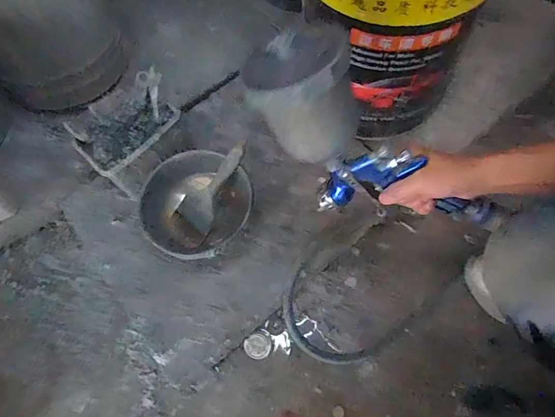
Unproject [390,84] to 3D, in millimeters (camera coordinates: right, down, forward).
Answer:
(164, -180, 535)

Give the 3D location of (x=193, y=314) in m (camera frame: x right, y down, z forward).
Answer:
(-0.129, 0.163, 0.568)

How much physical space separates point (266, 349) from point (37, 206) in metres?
0.477

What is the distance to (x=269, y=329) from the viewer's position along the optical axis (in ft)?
2.020

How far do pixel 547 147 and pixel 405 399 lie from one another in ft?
1.337

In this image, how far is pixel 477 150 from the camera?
70.3 centimetres

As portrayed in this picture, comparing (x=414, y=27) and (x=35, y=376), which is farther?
(x=35, y=376)

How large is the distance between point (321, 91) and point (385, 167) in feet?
0.492

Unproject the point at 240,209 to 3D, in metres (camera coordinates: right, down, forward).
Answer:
(-0.060, 0.001, 0.604)

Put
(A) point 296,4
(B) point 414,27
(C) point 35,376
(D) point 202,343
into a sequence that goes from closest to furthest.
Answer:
1. (B) point 414,27
2. (D) point 202,343
3. (C) point 35,376
4. (A) point 296,4

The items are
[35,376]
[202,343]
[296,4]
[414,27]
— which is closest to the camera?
[414,27]

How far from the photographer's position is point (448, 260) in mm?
627

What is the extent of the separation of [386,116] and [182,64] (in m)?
0.461

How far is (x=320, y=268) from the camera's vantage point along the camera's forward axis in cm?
63.9

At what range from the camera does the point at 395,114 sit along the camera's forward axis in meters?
0.603

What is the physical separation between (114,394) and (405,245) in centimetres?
54.0

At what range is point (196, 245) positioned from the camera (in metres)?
0.590

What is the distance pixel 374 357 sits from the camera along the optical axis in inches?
23.40

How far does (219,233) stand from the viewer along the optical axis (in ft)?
1.966

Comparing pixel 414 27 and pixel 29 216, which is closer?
pixel 414 27

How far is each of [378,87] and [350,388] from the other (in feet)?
1.526

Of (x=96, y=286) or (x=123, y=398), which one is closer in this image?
(x=123, y=398)

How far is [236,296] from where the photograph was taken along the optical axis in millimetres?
577
